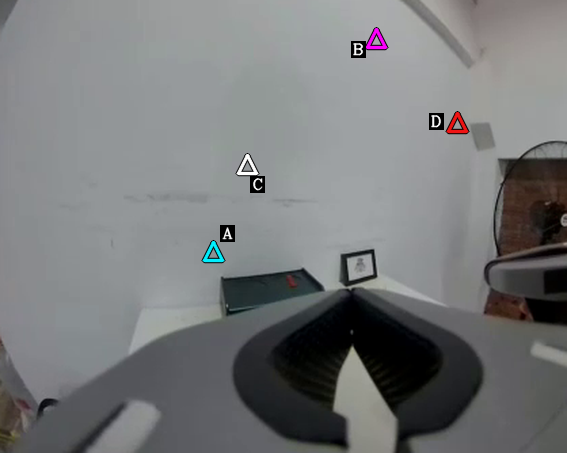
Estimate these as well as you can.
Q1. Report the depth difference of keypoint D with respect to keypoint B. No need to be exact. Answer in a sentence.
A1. Keypoint D sits 28 cm further back.

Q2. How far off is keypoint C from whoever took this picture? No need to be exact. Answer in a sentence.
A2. I'd estimate 51 cm.

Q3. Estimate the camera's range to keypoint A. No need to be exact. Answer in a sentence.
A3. Keypoint A sits about 53 cm away.

